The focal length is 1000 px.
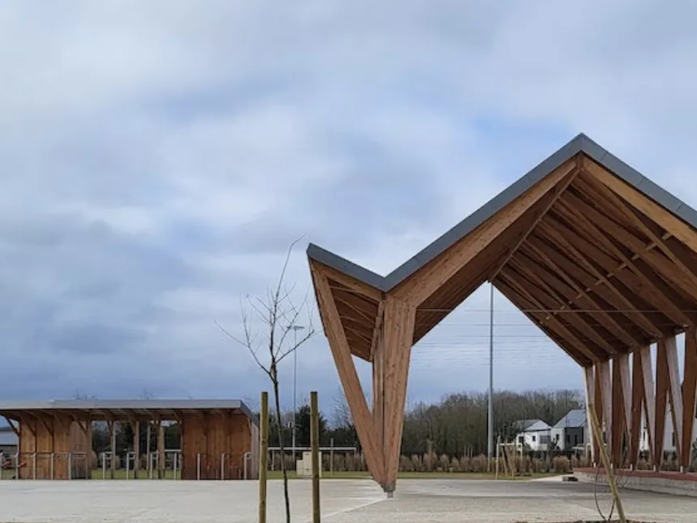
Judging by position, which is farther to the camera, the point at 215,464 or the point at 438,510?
the point at 215,464

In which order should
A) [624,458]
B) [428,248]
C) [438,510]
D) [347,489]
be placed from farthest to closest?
[624,458], [347,489], [428,248], [438,510]

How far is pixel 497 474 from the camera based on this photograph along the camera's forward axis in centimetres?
4378

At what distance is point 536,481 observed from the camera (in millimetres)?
38588

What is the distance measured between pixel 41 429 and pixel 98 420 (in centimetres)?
236

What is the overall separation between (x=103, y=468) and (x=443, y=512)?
2664 centimetres

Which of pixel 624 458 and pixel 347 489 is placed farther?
pixel 624 458

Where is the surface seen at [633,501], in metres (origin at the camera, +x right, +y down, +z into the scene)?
(6.98, 5.86, 23.84)

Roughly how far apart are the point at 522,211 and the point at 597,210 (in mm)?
2643

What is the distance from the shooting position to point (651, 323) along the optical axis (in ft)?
100

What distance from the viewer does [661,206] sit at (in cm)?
2390

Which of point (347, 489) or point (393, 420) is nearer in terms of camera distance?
point (393, 420)

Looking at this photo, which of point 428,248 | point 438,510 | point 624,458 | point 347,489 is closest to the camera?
point 438,510

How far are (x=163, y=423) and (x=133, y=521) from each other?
109ft

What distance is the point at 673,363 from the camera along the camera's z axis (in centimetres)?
3098

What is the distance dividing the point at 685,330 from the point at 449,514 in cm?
1285

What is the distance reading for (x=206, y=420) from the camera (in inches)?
1644

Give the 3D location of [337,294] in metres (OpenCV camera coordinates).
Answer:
(-0.32, 0.92, 28.17)

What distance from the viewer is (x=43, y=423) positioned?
1662 inches

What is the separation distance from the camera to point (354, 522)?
1777cm

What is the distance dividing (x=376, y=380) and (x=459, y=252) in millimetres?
4369

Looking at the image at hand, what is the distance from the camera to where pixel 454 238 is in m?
24.8

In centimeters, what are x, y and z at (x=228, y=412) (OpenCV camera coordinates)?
(-492, 625, 4110)
